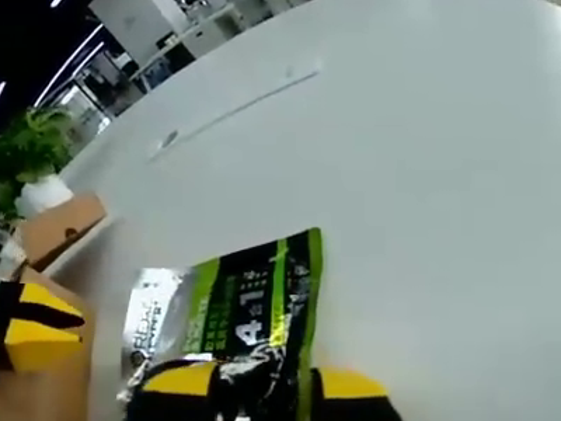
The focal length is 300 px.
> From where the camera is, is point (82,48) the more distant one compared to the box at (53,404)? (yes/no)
yes
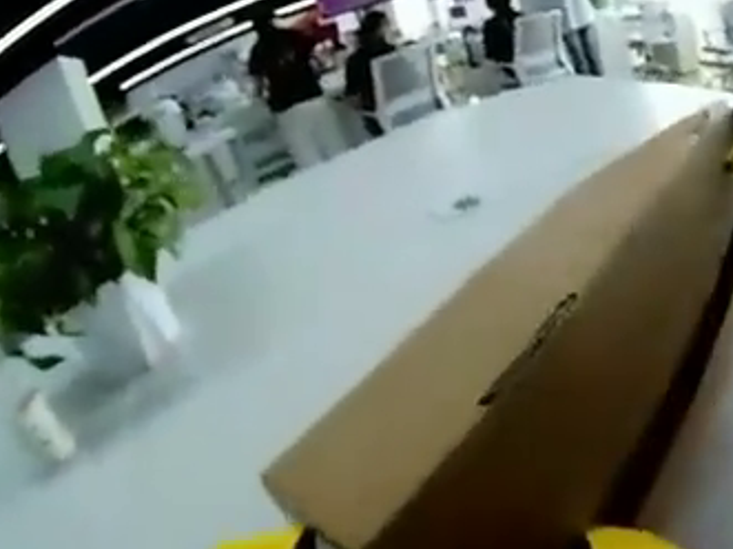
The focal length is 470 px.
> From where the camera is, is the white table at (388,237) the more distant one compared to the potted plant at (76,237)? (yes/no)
yes
